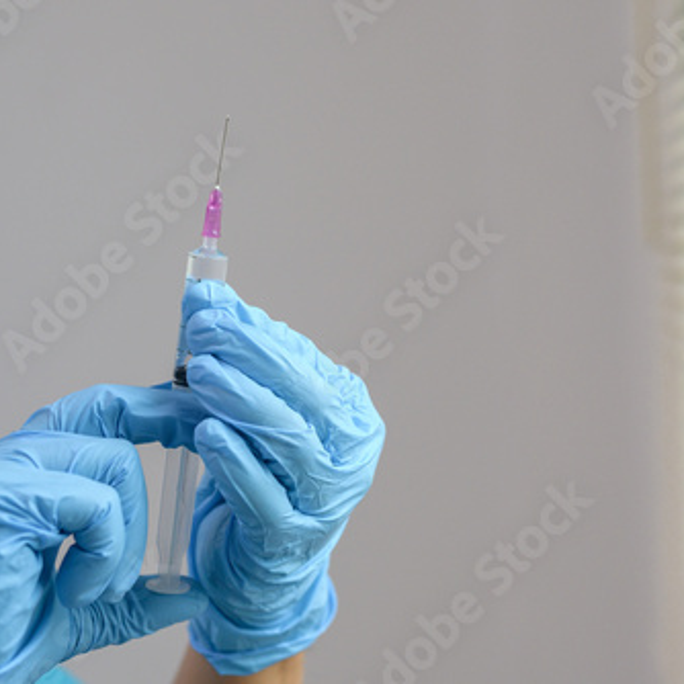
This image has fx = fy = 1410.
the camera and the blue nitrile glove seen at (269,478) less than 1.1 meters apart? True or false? true
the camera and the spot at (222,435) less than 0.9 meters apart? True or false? true
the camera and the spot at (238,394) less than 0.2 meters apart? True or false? false
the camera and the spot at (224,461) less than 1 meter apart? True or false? true
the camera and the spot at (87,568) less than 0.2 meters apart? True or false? false
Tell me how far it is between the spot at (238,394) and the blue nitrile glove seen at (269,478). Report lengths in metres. 0.033 meters
